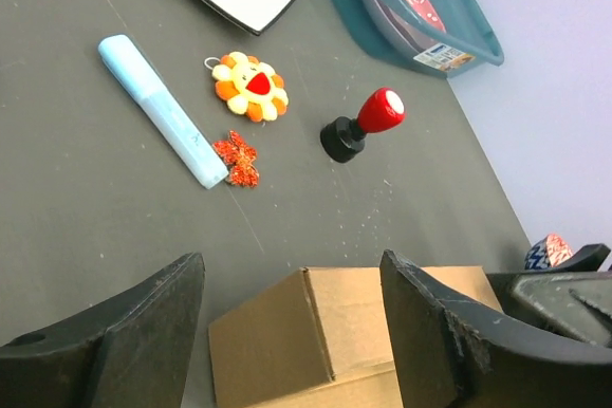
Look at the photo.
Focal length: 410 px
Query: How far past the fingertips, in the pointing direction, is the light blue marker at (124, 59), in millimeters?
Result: 164 mm
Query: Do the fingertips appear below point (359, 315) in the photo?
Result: no
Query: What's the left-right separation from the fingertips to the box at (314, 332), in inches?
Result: 0.4 in to the right
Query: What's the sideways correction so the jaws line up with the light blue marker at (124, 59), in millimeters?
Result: 109 mm to the left
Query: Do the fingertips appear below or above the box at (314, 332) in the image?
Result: above
